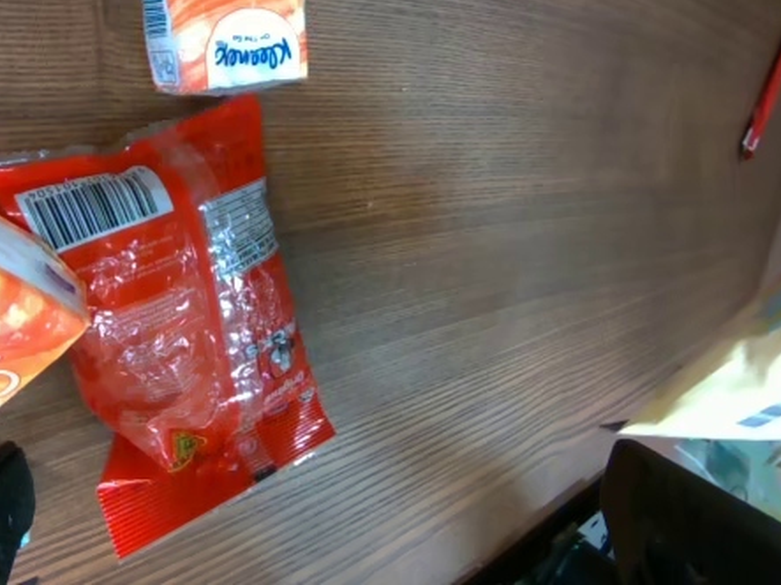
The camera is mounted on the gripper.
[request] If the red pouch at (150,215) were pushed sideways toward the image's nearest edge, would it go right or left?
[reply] left
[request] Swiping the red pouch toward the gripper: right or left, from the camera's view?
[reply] right
